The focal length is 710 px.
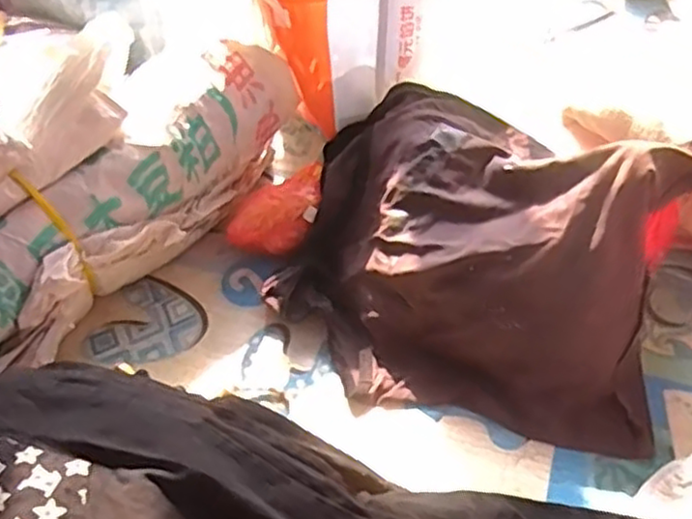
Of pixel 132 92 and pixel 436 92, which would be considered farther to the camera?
pixel 436 92

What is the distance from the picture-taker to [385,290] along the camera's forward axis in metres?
0.813

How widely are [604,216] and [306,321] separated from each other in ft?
1.170

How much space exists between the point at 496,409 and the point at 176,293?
42.4 centimetres

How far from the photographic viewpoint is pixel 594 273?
715 mm

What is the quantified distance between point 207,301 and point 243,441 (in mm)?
366

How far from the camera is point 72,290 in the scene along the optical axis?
789 millimetres

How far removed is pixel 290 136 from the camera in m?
1.107

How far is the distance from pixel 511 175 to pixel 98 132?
46.3 centimetres

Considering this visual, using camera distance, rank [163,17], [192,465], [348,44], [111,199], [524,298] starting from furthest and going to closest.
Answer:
1. [163,17]
2. [348,44]
3. [111,199]
4. [524,298]
5. [192,465]

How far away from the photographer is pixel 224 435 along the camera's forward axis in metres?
0.559

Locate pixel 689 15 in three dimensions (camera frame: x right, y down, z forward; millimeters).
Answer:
(550, -390, 1129)

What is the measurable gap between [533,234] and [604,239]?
0.230 ft

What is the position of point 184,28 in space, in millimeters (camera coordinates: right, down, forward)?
(-252, -360, 1104)

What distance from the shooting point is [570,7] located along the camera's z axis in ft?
4.209

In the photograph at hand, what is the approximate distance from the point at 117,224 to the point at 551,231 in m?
0.486

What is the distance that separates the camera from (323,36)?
35.20 inches

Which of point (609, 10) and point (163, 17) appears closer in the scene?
point (163, 17)

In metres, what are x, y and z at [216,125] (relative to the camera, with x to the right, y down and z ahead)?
(-0.159, -0.165, 0.871)

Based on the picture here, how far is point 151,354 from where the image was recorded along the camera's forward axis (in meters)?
0.854

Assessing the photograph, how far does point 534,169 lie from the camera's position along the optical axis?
0.777 meters

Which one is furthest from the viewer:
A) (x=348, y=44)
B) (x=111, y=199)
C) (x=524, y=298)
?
(x=348, y=44)

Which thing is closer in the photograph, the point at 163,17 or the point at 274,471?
the point at 274,471
